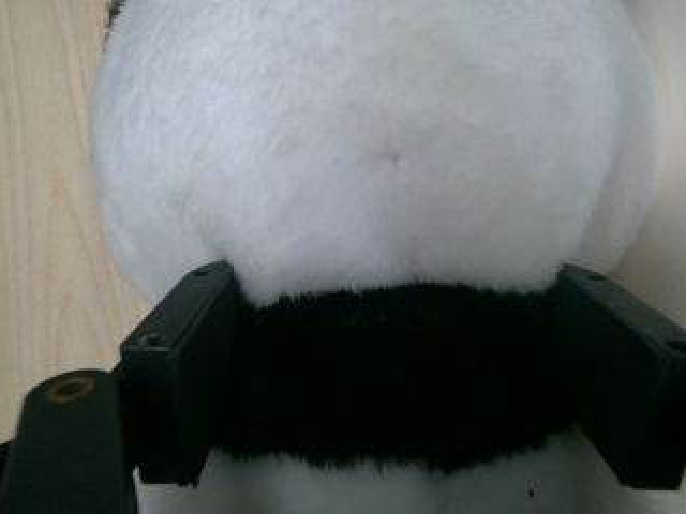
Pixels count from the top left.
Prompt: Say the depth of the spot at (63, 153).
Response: 17.4 cm

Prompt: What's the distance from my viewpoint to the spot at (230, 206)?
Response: 10.5 cm

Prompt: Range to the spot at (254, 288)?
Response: 10.6 cm

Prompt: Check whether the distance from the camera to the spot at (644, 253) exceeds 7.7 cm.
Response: Yes

